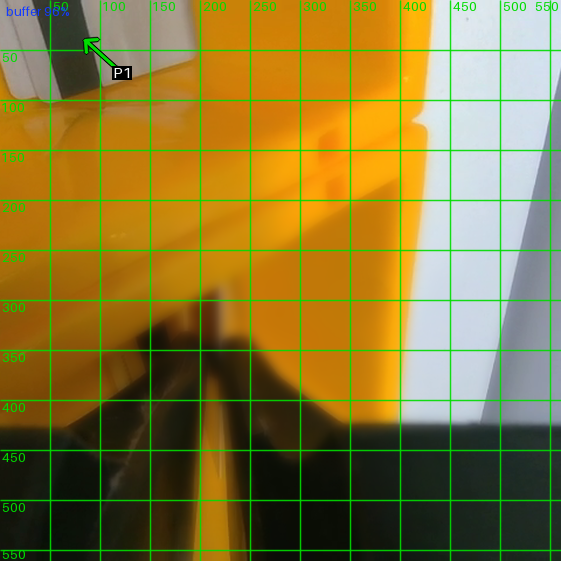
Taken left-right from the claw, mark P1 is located 35 mm left.
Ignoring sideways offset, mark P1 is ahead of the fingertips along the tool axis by 56 mm.
